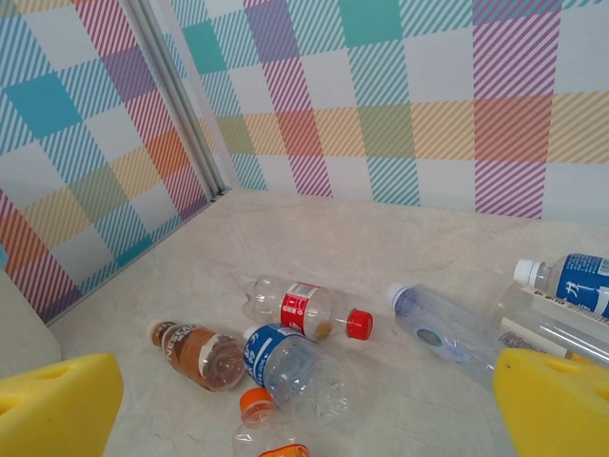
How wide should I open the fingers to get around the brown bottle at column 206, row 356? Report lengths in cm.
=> 5.3
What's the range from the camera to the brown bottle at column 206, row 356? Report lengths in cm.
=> 37.5
